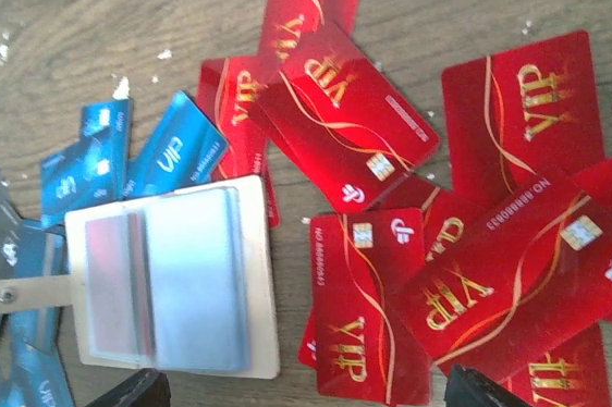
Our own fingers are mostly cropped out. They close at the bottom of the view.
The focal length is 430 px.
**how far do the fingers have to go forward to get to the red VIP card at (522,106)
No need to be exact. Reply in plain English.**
Looking down the gripper's axis, the fingertips are behind the red VIP card at (522,106) by 10 centimeters.

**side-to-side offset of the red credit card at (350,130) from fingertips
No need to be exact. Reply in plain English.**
The side-to-side move that centers the gripper on the red credit card at (350,130) is 2 centimeters right.

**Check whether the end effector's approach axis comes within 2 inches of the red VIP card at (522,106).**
no

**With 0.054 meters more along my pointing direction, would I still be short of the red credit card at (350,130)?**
yes

